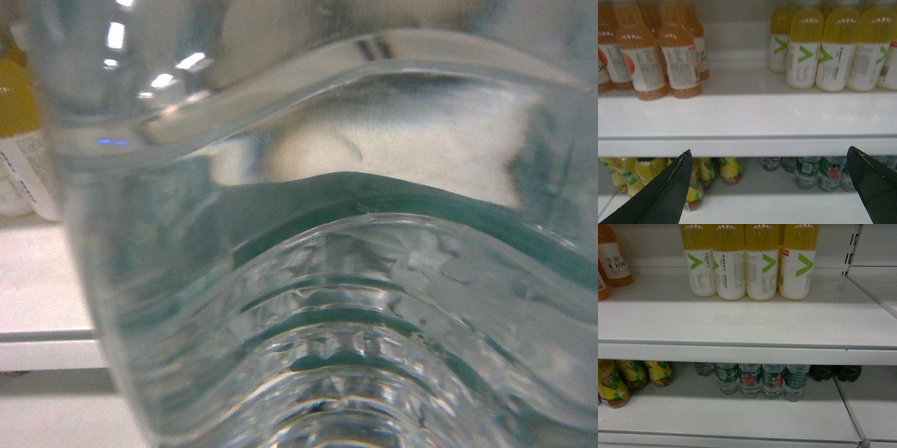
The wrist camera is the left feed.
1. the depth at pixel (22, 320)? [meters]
0.314 meters
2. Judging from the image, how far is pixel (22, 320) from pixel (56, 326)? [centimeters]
3.7 centimeters
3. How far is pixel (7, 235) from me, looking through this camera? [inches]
16.2 inches
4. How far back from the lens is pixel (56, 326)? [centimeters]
30.4 centimeters
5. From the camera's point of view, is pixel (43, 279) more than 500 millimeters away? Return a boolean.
False
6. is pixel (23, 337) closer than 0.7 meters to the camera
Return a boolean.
True
